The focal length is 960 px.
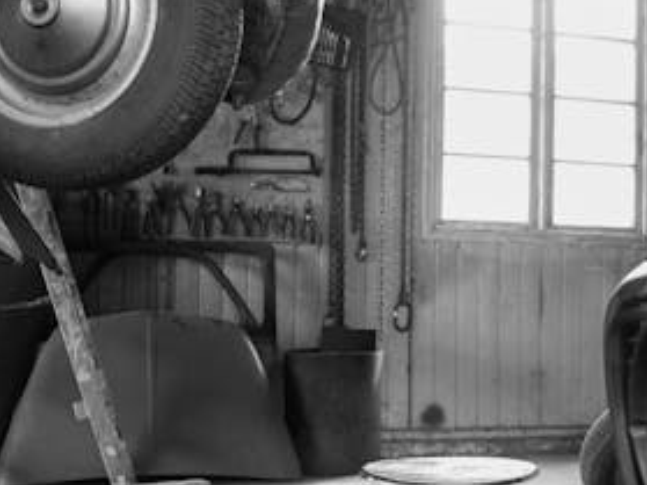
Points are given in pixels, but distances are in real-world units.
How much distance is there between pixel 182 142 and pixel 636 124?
4.33 m

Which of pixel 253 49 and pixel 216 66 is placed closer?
pixel 216 66

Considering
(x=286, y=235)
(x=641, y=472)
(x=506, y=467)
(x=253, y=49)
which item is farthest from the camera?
(x=286, y=235)

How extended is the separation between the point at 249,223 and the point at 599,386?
7.38 ft

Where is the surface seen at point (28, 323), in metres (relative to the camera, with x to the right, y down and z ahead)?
(-1.29, 0.37, 4.47)

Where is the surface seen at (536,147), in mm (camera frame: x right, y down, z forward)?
(1265, -565, 5610)

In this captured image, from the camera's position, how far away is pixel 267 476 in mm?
4297

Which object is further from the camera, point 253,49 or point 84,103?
point 253,49

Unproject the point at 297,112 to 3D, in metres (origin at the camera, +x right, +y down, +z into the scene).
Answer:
(-0.13, -0.70, 5.32)

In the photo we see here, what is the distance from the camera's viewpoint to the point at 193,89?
202cm

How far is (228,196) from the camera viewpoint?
526cm

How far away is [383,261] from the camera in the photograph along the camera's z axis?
17.5 ft

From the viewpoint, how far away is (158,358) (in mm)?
4345

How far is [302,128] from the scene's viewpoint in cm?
536

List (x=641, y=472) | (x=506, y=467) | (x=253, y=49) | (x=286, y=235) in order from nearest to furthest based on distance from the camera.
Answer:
(x=641, y=472)
(x=506, y=467)
(x=253, y=49)
(x=286, y=235)

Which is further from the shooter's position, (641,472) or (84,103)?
(84,103)

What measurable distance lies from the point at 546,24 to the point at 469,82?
2.00ft

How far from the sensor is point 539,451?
5.39 m

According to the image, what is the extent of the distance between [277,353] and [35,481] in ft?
4.31

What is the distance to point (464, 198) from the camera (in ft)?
18.2

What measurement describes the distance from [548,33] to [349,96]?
1.29 meters

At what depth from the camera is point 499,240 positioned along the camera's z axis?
5.46 m

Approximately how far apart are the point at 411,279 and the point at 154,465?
6.03 ft
